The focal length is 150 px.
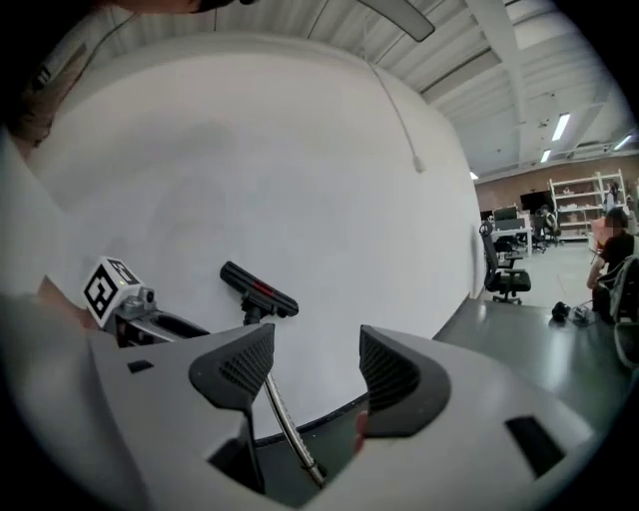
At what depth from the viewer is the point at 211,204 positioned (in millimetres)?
400

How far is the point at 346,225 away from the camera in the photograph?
60.2 cm

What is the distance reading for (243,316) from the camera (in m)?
0.436

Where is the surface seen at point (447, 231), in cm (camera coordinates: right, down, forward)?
(104.4, -18.4, 100.6)

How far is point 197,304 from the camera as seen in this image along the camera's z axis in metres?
0.376

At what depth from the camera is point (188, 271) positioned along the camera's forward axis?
370 mm

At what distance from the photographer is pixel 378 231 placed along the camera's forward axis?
0.675m

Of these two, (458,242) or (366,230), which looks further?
(458,242)

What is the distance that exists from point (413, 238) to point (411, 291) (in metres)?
0.313

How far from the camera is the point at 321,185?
557 mm

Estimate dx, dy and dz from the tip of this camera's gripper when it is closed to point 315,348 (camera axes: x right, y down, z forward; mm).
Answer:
(-12, 326, 433)

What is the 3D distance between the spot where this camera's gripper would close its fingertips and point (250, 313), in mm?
309

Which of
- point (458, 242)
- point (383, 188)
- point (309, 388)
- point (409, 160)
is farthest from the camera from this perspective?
point (458, 242)

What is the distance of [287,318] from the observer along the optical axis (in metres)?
0.498

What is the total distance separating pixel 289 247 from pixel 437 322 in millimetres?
1252

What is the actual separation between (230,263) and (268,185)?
0.944 ft

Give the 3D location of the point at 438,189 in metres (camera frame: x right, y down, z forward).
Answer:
(0.961, -0.521, 0.976)

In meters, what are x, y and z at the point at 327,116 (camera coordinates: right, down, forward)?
(0.040, -0.661, 0.576)

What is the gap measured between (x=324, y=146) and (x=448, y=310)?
60.27 inches

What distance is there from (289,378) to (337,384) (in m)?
0.258

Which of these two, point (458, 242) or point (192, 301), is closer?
point (192, 301)

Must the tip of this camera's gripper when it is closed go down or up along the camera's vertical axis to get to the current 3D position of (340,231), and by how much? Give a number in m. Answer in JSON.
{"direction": "up", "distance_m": 0.142}

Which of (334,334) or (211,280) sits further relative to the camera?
(334,334)

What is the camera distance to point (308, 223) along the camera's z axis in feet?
1.749

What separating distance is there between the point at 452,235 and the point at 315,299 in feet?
4.339

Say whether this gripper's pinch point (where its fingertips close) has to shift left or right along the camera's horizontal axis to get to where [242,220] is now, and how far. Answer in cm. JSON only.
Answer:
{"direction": "left", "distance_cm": 23.9}

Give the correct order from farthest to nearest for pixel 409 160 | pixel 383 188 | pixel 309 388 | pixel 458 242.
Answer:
1. pixel 458 242
2. pixel 409 160
3. pixel 383 188
4. pixel 309 388
